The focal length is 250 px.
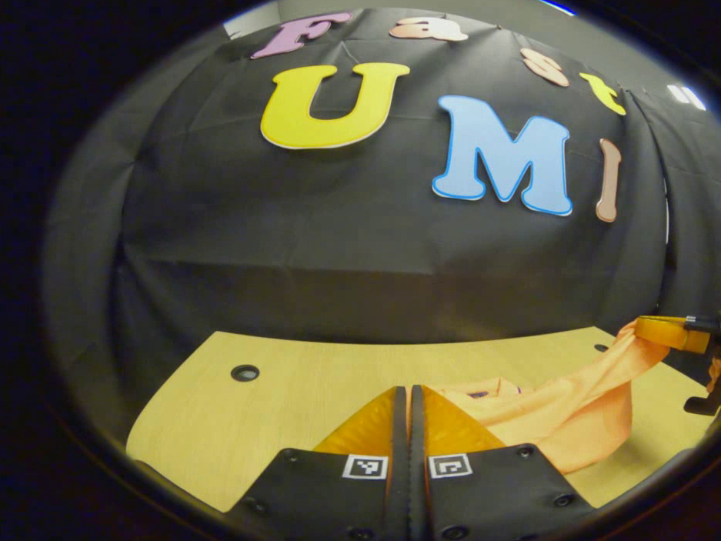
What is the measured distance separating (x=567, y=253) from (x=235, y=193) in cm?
90.7

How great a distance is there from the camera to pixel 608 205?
45.5 centimetres

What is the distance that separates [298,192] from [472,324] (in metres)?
0.547

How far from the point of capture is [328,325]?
568 millimetres

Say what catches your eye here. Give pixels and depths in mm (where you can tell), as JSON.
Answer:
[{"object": "shirt", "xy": [576, 410]}, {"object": "table", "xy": [276, 395], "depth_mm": 371}]

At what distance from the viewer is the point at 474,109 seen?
0.447 m

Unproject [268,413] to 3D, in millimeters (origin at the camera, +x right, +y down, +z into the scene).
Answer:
(-166, 259, 321)

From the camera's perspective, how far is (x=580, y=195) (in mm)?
480

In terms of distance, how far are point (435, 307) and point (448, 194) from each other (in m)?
0.295

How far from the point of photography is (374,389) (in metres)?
0.401

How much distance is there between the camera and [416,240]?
51.5 cm

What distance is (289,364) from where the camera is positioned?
1.549 feet

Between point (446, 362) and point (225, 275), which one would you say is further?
point (225, 275)

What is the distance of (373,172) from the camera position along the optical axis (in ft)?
1.657

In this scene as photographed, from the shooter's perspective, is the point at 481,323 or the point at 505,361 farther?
the point at 481,323

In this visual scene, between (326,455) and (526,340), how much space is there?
0.683 metres

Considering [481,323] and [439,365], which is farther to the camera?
[481,323]

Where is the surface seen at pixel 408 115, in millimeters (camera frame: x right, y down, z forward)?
(92, -418, 465)
